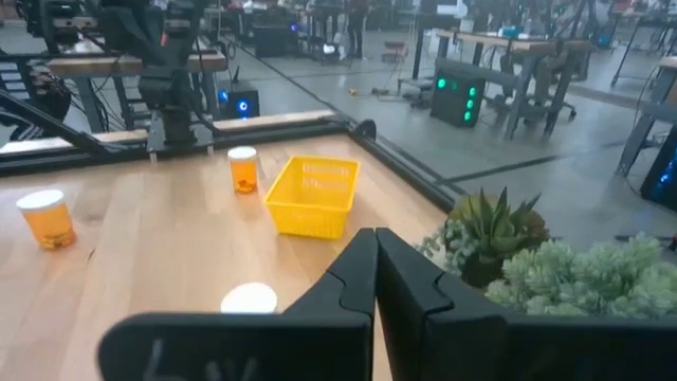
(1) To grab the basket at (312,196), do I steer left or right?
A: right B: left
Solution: B
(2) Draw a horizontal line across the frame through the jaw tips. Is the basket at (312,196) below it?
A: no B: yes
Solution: A
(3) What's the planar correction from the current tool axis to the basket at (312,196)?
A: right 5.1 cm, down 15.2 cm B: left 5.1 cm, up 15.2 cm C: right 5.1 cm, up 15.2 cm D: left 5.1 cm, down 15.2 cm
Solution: D
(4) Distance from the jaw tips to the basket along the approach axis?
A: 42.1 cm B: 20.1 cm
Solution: A
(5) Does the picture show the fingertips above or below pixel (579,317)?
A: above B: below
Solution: A
